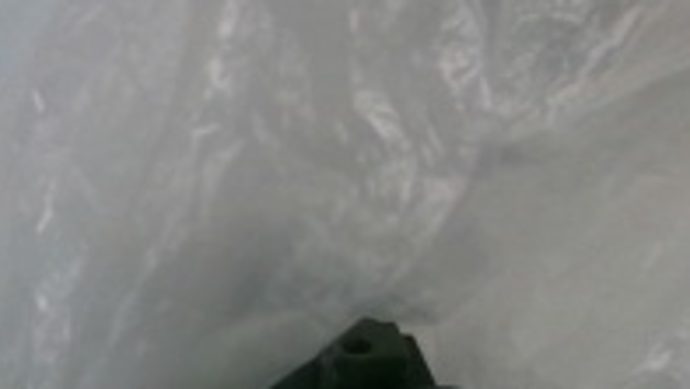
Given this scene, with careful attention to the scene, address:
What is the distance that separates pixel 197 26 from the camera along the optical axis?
12.7cm

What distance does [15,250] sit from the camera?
0.350ft

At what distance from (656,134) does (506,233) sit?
0.031 metres

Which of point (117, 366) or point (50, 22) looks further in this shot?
point (50, 22)

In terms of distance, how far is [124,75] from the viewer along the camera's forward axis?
4.83 inches

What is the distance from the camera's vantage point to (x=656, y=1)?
14.1 centimetres

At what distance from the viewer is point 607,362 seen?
11.3 cm

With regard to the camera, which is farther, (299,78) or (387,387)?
(299,78)

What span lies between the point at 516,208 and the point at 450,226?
11 mm

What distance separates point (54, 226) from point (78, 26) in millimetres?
39

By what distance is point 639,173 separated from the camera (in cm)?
12.8

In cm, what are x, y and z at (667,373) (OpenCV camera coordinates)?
(4.4, 2.5, 11.3)

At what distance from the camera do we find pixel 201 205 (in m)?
0.114

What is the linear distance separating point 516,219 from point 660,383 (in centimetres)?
3.0

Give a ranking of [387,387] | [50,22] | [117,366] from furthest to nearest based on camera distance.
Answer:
[50,22], [117,366], [387,387]

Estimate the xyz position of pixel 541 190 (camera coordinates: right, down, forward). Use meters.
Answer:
(0.029, 0.000, 0.124)

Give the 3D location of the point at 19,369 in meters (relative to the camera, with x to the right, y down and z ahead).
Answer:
(-0.045, 0.024, 0.098)

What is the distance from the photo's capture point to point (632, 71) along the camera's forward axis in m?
0.135

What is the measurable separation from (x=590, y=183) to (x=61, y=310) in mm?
83

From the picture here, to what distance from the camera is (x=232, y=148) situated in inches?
4.69

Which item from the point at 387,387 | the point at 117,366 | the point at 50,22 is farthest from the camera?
the point at 50,22

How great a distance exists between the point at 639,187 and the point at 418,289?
1.53 inches
